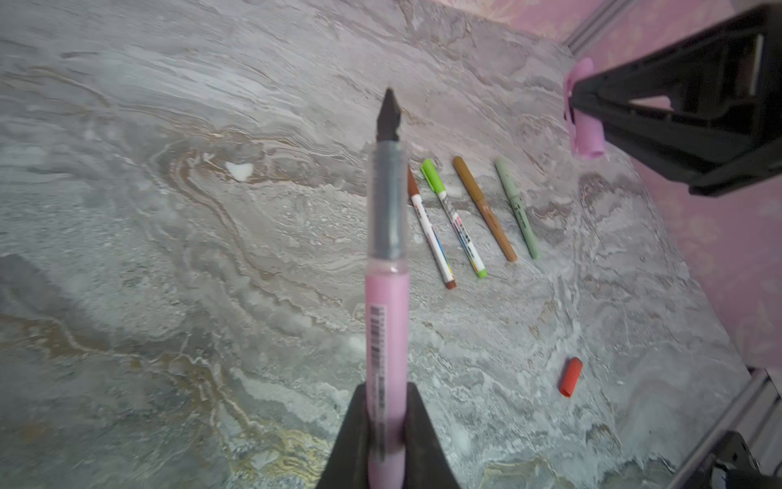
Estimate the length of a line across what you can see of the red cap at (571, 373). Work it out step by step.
True size ≈ 4.2 cm
Endpoints: (563, 395), (578, 359)
Size in the image = sqrt((578 - 563)^2 + (395 - 359)^2) = 39 px
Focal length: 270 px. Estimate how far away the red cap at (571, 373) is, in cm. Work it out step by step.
Distance = focal length * true size / size in the image = 270 * 4.2 / 39 = 29.1 cm
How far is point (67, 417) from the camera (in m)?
0.15
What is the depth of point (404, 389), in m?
0.07
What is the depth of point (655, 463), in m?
0.31
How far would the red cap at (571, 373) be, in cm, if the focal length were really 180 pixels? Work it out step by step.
Distance = focal length * true size / size in the image = 180 * 4.2 / 39 = 19.4 cm
